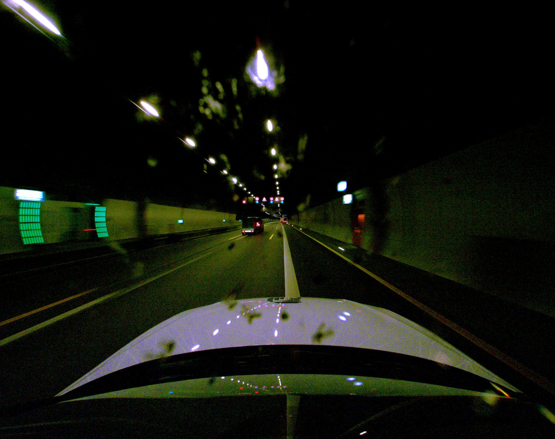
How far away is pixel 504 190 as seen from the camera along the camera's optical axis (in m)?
3.93

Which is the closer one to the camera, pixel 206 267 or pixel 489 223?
pixel 489 223

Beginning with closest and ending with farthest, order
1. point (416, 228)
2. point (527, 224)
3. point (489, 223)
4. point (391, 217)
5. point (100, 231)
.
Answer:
point (527, 224), point (489, 223), point (416, 228), point (391, 217), point (100, 231)

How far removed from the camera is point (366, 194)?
10.0 m

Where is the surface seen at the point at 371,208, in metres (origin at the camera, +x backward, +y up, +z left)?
(-9.81, 0.48, -4.27)

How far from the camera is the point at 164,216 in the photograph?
22203 millimetres

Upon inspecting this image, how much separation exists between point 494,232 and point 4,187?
17446 mm

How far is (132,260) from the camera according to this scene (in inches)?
318

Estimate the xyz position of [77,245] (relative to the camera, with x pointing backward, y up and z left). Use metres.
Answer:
(-12.36, -1.62, 12.14)

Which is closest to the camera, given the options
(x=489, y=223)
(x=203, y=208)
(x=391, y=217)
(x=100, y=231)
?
(x=489, y=223)

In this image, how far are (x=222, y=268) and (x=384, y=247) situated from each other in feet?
20.5

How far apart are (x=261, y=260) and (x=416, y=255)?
506 cm

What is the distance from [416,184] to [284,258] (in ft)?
16.4

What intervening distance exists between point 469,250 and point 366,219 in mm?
5829

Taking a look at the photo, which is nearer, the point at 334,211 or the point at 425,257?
the point at 425,257

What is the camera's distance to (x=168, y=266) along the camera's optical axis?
6978 mm

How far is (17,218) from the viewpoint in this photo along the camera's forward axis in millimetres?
9904

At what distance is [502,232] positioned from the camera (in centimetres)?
400

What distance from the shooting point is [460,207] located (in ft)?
16.2

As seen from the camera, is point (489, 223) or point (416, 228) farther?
point (416, 228)

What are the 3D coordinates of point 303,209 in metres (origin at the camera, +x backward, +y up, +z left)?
(-38.44, 1.62, -4.02)

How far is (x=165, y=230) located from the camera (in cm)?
2214

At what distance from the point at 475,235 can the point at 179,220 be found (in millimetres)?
26757
